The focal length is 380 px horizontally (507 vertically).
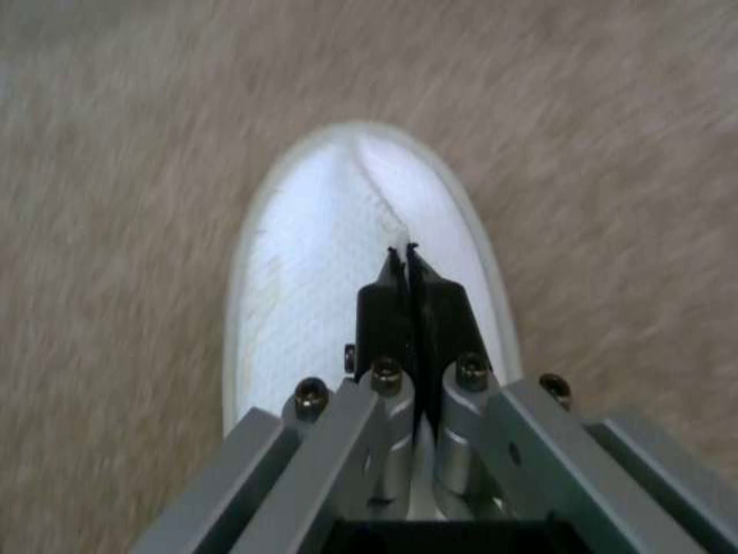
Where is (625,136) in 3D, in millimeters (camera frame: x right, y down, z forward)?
(113, -46, 164)

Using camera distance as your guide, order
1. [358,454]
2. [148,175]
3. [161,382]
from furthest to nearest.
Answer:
[148,175] → [161,382] → [358,454]

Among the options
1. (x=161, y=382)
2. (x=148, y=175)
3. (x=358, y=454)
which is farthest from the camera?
(x=148, y=175)

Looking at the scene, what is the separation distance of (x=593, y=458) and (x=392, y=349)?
4.8 cm

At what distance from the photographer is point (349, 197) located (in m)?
0.15

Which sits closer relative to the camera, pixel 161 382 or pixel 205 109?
pixel 161 382

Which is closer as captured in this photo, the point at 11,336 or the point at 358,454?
the point at 358,454

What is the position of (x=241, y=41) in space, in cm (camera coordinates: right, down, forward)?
(-7.2, -9.8, 21.1)

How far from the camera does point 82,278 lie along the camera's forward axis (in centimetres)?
17.0

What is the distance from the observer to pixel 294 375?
5.31 inches

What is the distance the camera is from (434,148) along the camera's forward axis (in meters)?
0.17

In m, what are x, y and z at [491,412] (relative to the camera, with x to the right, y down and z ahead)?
(0.027, 0.023, 0.082)

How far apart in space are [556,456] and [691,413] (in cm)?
10.1

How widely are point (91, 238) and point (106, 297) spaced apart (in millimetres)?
28

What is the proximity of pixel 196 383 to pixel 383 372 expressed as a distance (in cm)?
9.4

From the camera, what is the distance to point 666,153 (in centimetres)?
15.9

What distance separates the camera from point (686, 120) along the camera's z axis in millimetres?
164

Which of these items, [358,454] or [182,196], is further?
[182,196]

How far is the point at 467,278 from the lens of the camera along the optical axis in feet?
0.48

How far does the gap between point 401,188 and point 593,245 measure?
0.260ft

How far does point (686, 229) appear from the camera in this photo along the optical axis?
5.81 inches

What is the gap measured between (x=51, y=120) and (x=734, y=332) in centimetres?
32.6

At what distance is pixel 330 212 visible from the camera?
0.498 feet
